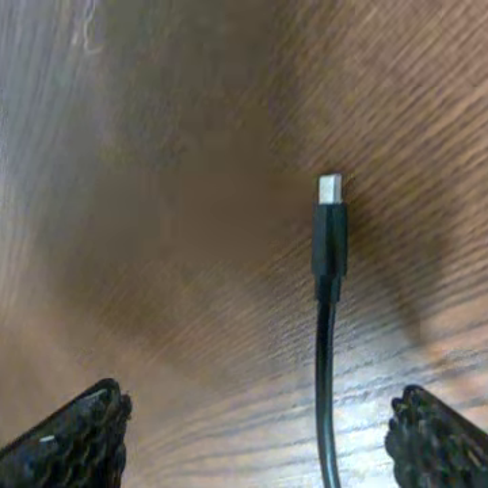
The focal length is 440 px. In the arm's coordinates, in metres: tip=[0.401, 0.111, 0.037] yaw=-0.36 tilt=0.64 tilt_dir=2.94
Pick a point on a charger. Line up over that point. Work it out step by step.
Charger: pixel (324, 338)
Going straight down, the gripper lands at: (359, 299)
Gap right in the picture ≈ -0.006 m
Gap up in the picture ≈ -0.011 m
Picture right, in the arm's axes = (cos(yaw), sin(yaw)) = (cos(-0.36), sin(-0.36)) = (0.936, -0.352)
Picture up, in the arm's axes = (-sin(yaw), cos(yaw)) = (0.352, 0.936)
Move = gap right · picture right + gap up · picture up = -0.006 · (0.936, -0.352) + (-0.011) · (0.352, 0.936) = (-0.009, -0.008) m
Target = tip + move = (0.401, 0.111) + (-0.009, -0.008) = (0.392, 0.103) m
Length of the move = √((-0.009)² + (-0.008)²) = 0.012 m
Already lined up (within 0.02 m)? 0.012 < 0.02, so yes
